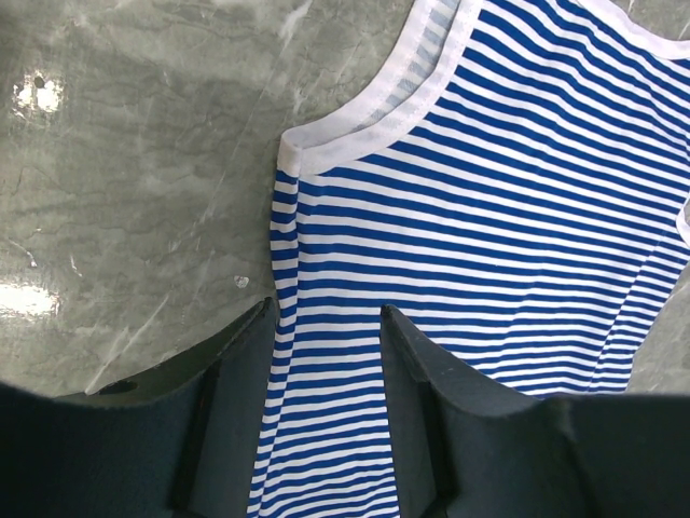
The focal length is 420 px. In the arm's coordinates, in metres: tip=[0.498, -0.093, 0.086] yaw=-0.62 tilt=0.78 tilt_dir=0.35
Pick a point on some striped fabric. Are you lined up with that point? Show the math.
Striped fabric: pixel (499, 196)
Where the gripper would land, going straight down: (264, 264)
Offset right in the picture: about 0.154 m
Offset up in the picture: about 0.027 m
Picture right, in the arm's axes = (cos(yaw), sin(yaw)) = (cos(-0.62), sin(-0.62)) = (0.814, -0.581)
Picture up, in the arm's axes = (-sin(yaw), cos(yaw)) = (0.581, 0.814)
Move = offset right * picture right + offset up * picture up = 0.154 * (0.814, -0.581) + 0.027 * (0.581, 0.814) = (0.141, -0.067) m
New position = tip + move = (0.498, -0.093) + (0.141, -0.067) = (0.639, -0.160) m
Length of the move = sqrt(0.141^2 + (-0.067)^2) = 0.156 m
Lined up (within 0.02 m)? 0.156 >= 0.02, so no
